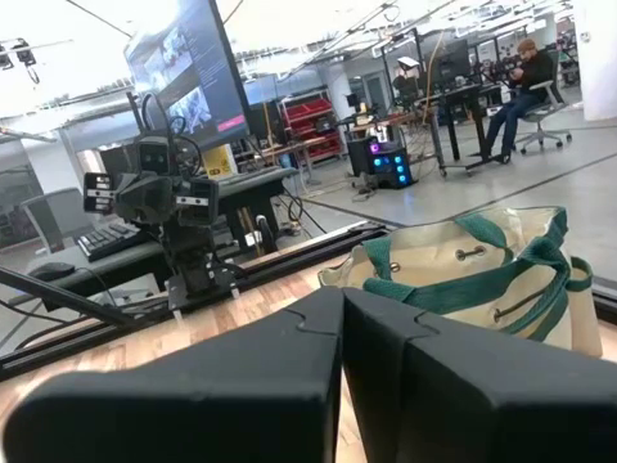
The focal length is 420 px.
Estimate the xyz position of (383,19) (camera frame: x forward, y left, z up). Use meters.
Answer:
(5.232, -0.942, 2.660)

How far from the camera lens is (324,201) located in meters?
5.25

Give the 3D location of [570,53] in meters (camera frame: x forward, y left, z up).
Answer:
(5.273, -3.304, 2.251)

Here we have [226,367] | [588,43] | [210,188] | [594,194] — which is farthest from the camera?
[588,43]

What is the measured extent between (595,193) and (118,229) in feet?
10.97

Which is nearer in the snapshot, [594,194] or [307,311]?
[307,311]

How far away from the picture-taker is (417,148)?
5.48 m

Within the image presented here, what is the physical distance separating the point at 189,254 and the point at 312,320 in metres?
0.68

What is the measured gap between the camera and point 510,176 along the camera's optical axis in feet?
13.52

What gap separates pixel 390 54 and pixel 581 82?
2.35 meters

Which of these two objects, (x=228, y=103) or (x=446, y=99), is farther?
(x=446, y=99)

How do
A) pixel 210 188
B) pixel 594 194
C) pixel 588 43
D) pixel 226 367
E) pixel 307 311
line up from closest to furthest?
pixel 226 367, pixel 307 311, pixel 210 188, pixel 594 194, pixel 588 43

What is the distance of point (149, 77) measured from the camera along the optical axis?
51.63 inches

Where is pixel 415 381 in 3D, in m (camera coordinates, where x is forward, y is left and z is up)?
(0.064, -0.016, -0.023)

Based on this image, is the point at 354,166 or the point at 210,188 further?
the point at 354,166

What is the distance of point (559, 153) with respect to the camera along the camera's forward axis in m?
4.45

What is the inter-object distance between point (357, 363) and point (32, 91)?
533.6 cm

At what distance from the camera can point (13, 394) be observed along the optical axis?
600 millimetres

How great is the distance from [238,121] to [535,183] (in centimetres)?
350.0

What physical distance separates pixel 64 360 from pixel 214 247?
303mm

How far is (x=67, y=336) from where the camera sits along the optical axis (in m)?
0.73

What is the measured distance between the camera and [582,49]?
4.98 meters

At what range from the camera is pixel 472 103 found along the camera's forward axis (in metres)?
4.72
